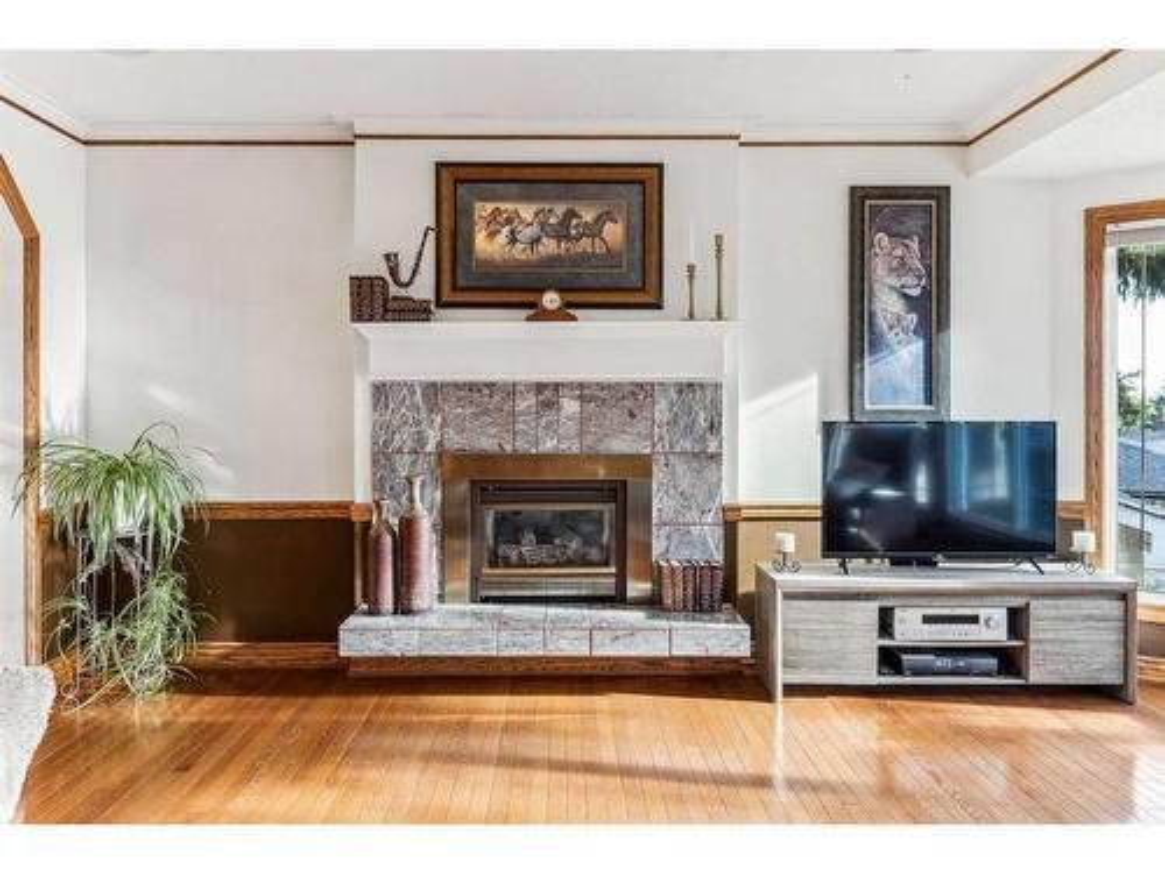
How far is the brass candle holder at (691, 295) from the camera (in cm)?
449.6
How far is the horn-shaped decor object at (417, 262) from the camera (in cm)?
440.2
